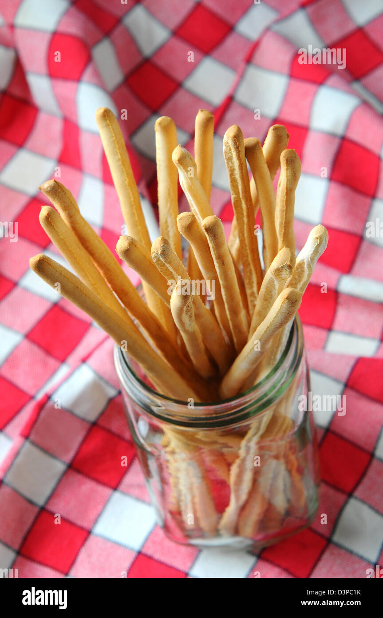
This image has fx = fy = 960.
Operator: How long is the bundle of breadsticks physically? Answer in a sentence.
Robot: It's 177mm long.
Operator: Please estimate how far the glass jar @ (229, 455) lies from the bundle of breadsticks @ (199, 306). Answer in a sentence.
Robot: It's about 83mm.
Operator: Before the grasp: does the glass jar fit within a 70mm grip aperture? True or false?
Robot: False.
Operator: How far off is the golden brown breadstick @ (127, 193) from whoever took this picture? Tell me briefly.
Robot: About 407mm.
